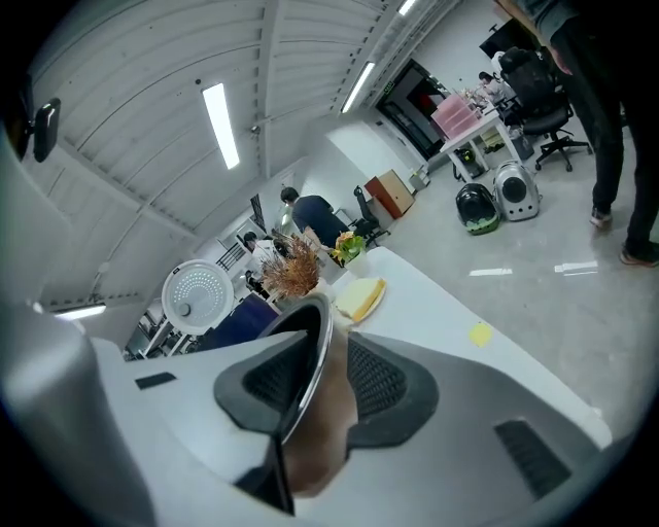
Estimate depth: the spot at pixel x=430, y=236. No need to be exact. Answer in a sentence. -> The distance from the camera to the spot at pixel x=430, y=236 is 1.7 meters.
What's the depth to the spot at pixel x=382, y=164? No need to be exact. Answer in a sentence. -> The distance from the camera to the spot at pixel x=382, y=164 is 3.0 meters.
Find the depth of the spot at pixel x=416, y=150. No need to be exact. Answer in a sentence. -> The distance from the camera to the spot at pixel x=416, y=150 comes out to 3.5 meters.
How far from the camera would you say the spot at pixel x=192, y=284 is? No need to be exact. Answer in a sentence. -> From the viewpoint of this photo, the spot at pixel x=192, y=284 is 0.4 meters away.
I need the actual distance from the spot at pixel x=220, y=140 to the spot at pixel x=303, y=168, not the on-screen one. No need to be exact. Answer in a sentence. -> From the spot at pixel x=220, y=140 to the spot at pixel x=303, y=168 it is 2.9 meters.
